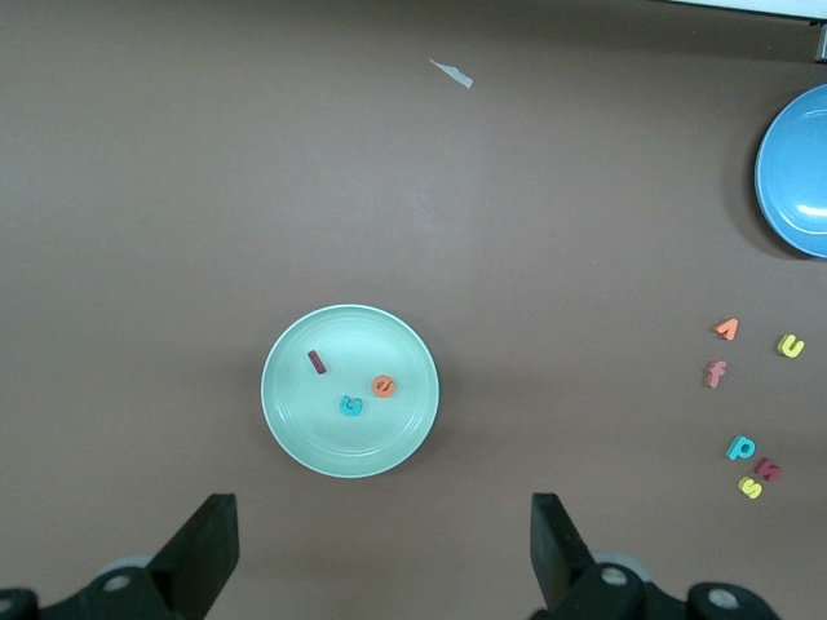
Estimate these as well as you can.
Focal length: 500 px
Given the gripper's current pointing direction, how far ahead of the fingertips is the green plate at [363, 342] (centimetres)? Reply in plain English.
Answer: 41.3 cm forward.
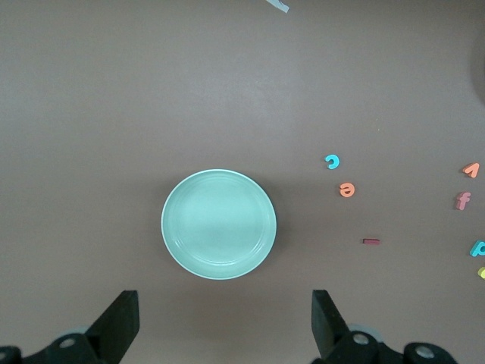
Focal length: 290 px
Given the gripper's current pointing direction, how far ahead of the fingertips is the green plate at [217, 214] (centimetres)? Reply in plain English.
Answer: 35.8 cm forward.
